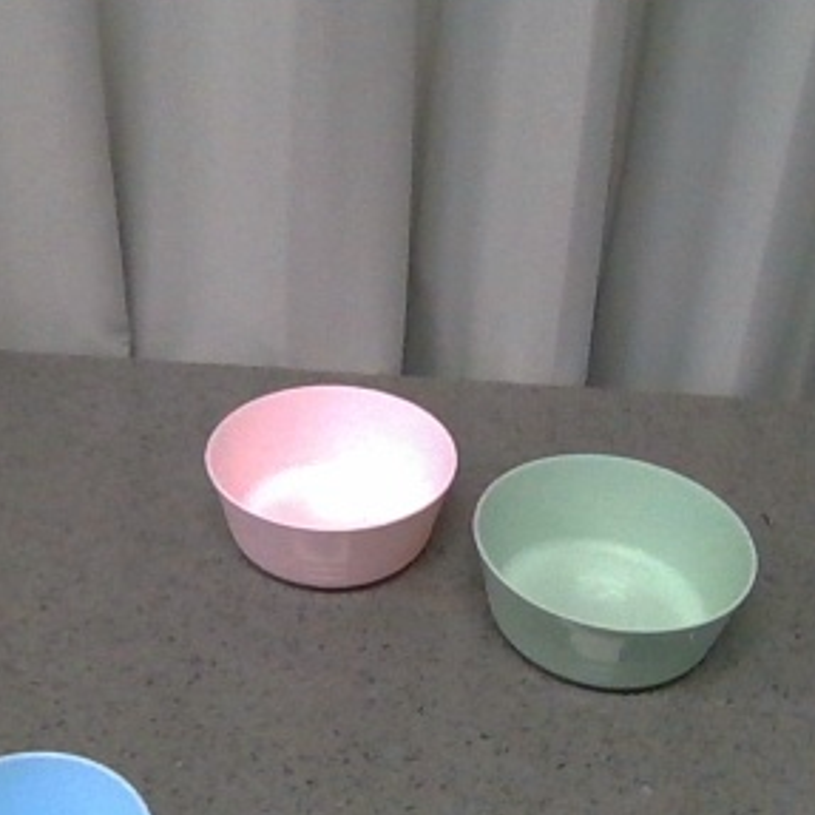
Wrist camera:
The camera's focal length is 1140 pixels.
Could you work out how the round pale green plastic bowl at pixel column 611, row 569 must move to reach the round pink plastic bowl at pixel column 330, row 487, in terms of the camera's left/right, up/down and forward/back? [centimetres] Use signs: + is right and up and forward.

[-12.9, +3.3, +6.1]

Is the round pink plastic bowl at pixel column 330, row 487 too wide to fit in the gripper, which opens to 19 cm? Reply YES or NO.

NO

